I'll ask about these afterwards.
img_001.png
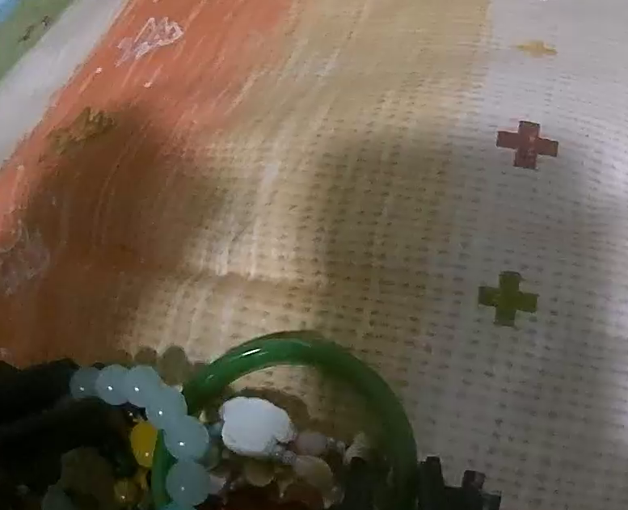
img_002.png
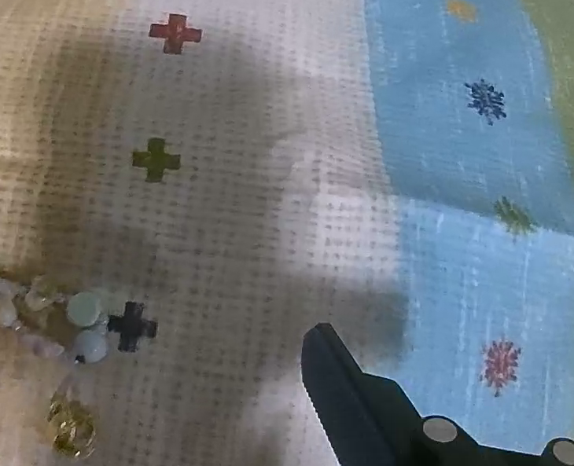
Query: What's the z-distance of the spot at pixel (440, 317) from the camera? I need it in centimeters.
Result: The spot at pixel (440, 317) sits about 17 cm away.
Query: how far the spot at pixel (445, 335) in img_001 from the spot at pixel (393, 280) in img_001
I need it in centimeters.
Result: Straight line: 2 cm.
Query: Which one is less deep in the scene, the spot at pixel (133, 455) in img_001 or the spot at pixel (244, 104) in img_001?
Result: The spot at pixel (133, 455) in img_001 is in front.
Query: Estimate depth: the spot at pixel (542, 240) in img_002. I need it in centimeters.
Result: Estimated at 19 cm.
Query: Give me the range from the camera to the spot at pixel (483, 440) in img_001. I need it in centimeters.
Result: I'd say 11 cm.
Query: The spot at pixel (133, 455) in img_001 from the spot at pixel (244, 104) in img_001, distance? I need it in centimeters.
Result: Estimated: 13 cm.
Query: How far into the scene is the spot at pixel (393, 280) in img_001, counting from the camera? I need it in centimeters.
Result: Estimated at 14 cm.
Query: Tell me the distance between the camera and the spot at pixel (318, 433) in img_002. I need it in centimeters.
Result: That's 14 cm.
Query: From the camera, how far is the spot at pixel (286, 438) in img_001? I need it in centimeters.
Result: That's 12 cm.
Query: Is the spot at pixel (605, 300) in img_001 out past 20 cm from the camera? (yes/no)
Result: no
